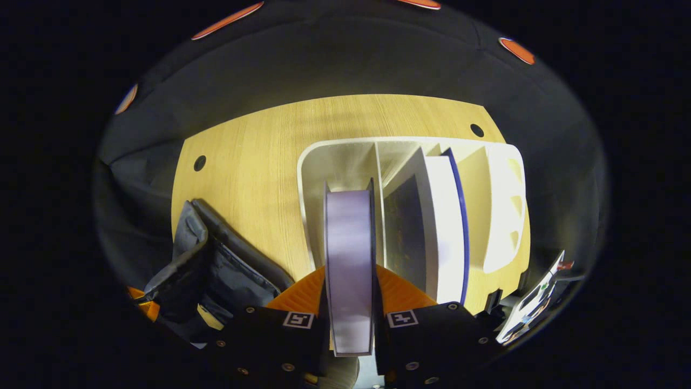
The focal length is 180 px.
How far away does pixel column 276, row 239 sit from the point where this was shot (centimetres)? 34.7 cm
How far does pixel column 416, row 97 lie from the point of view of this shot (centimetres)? 40.9 cm
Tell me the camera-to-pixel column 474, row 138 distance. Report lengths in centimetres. 38.2 cm
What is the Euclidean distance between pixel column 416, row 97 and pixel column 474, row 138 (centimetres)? 22.4 cm
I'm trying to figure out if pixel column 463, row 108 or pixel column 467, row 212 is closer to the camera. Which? pixel column 467, row 212
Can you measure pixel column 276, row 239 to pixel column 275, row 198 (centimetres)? 10.3 cm
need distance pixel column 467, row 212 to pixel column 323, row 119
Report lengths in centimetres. 40.1 cm
